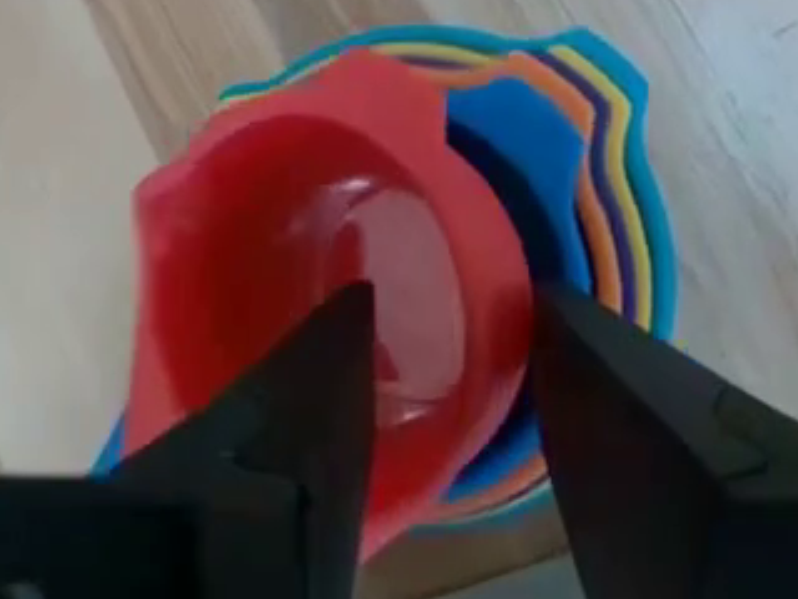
Looking down the gripper's axis, the fingertips are behind the pink cup near (295, 275) by 2.3 centimeters.
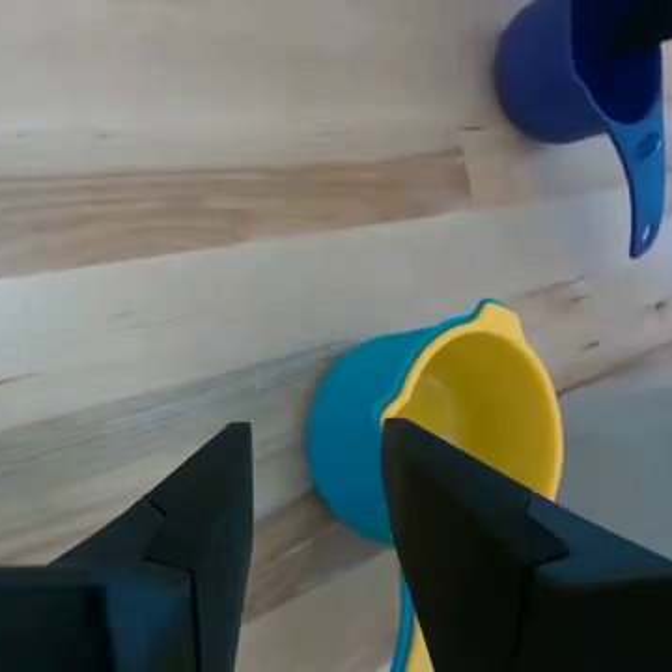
Looking down the gripper's axis, the fingertips are behind the teal cup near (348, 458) by 8.3 centimeters.
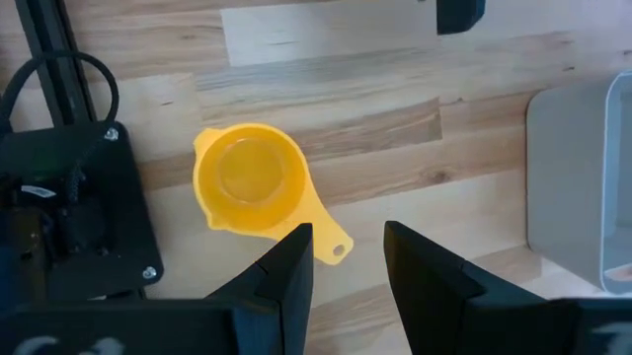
Looking down the gripper's axis, the fingertips are behind the yellow plastic cup by 15.6 centimeters.
